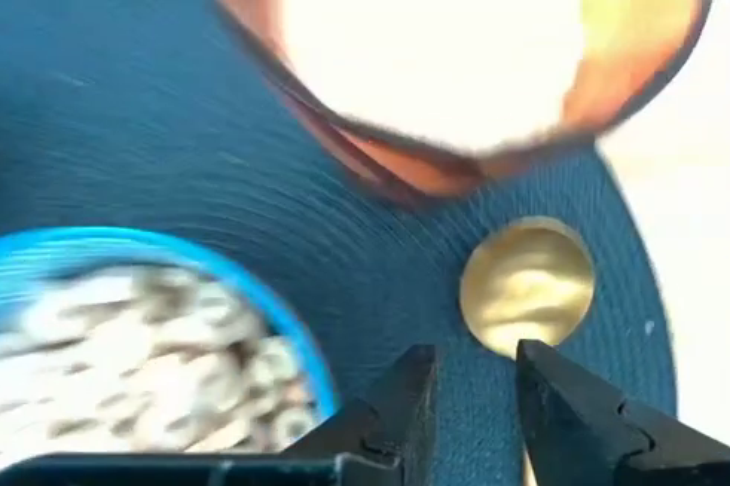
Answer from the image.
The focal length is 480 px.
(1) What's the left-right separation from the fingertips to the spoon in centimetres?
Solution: 2.4 to the right
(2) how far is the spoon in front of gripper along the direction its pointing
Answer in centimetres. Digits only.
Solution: 7.1
